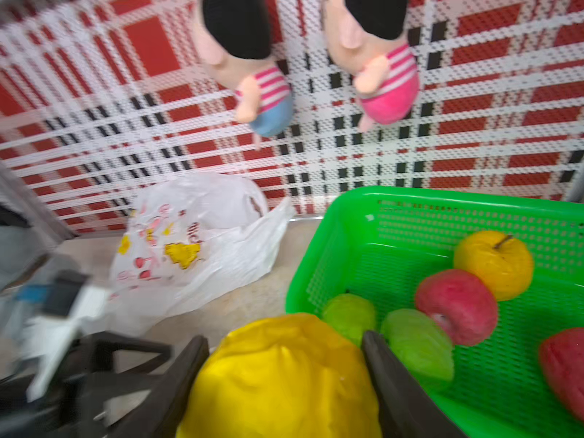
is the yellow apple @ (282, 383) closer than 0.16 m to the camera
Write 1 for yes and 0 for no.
1
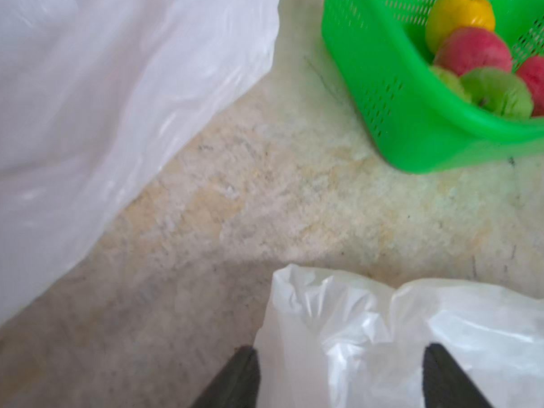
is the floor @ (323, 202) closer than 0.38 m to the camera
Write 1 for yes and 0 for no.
1
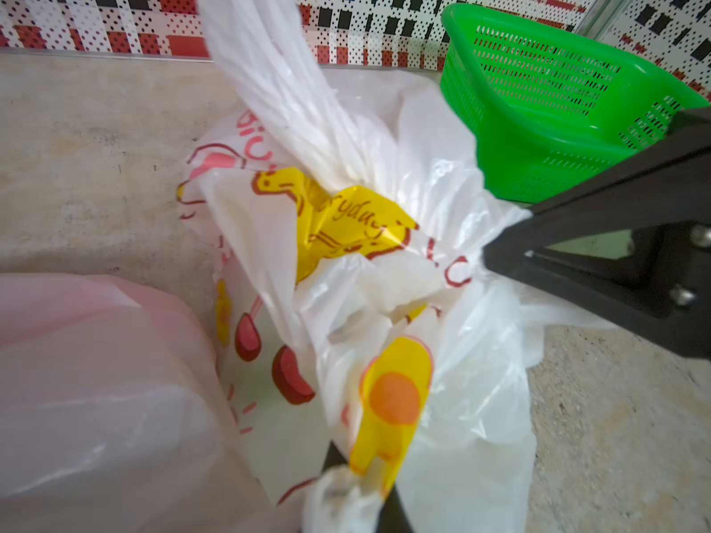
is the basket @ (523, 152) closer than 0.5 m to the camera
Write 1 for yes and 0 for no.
1
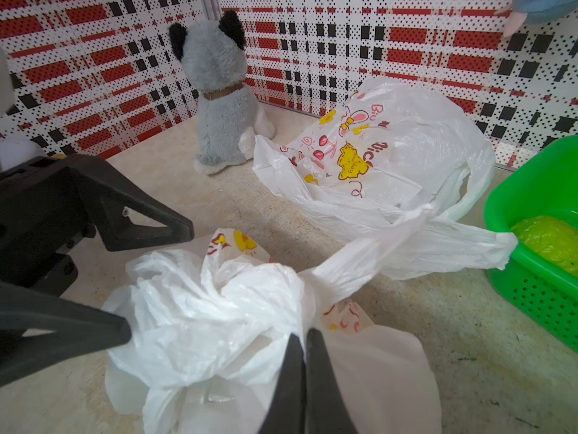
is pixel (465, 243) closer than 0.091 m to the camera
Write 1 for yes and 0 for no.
0
